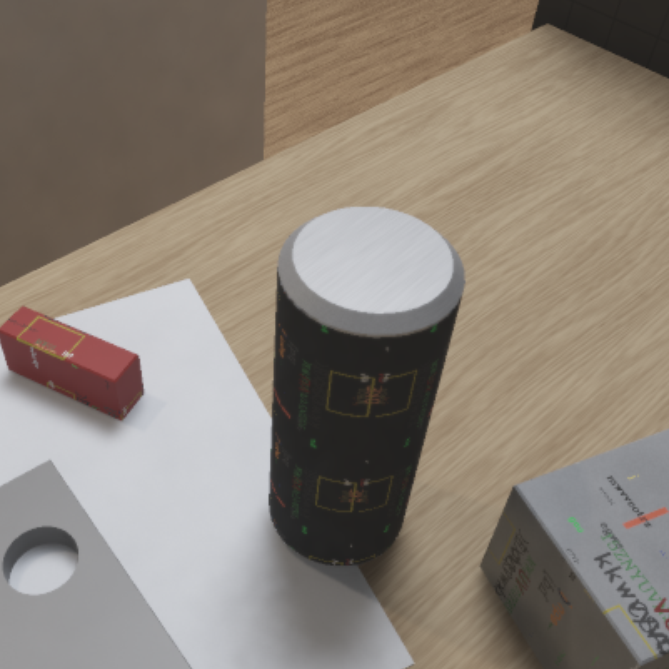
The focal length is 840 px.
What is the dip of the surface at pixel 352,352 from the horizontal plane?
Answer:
90 deg
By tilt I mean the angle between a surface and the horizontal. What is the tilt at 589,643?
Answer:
90 deg
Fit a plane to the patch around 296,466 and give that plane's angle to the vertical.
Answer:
0 deg
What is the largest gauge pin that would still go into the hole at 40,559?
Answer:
0.03 m
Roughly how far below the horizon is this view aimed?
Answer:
46 deg
